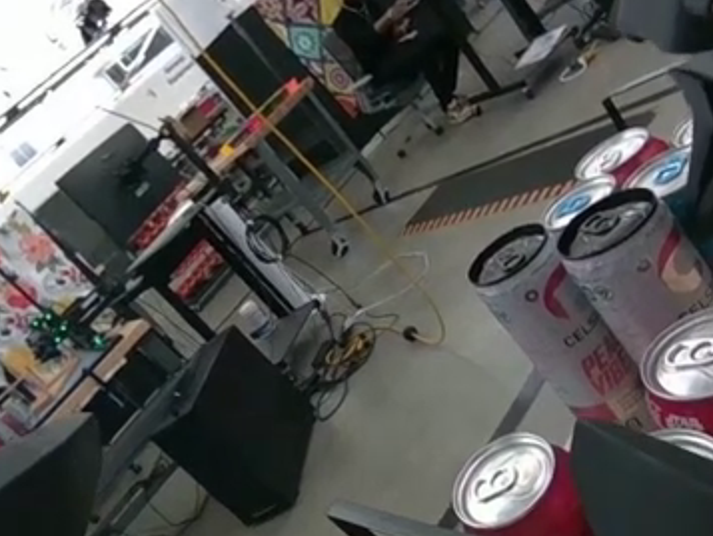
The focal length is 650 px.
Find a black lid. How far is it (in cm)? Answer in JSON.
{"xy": [510, 253], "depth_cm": 39.4}
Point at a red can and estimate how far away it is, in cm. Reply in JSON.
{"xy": [516, 501], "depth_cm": 28.8}
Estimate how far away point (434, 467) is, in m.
2.068
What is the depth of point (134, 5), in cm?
480.6
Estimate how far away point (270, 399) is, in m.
2.688
